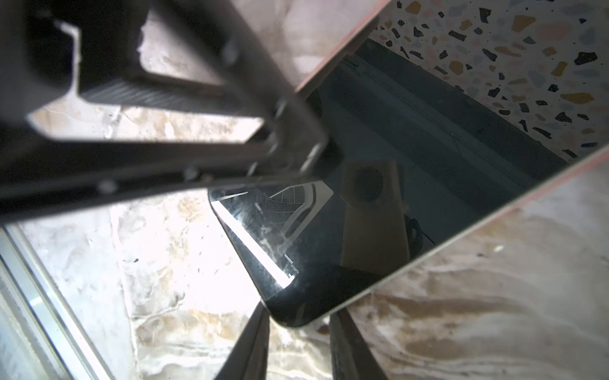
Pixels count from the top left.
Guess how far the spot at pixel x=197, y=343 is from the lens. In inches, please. It's roughly 5.0 in from the lens.
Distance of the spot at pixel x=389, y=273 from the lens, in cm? Somewhere near 7.0 cm.
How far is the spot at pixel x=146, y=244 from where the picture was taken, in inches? I'd estimate 5.3 in.
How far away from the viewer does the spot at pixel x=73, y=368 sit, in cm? About 17.6 cm from the camera.
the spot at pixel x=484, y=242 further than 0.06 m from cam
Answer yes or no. yes
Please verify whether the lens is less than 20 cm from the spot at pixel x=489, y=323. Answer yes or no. yes
